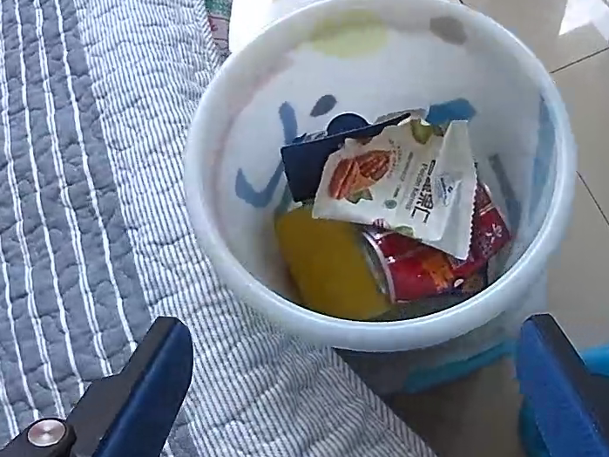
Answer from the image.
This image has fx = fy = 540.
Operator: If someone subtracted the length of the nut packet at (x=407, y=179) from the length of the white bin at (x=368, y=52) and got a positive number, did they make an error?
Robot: no
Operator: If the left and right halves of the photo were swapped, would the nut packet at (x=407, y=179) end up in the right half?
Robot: no
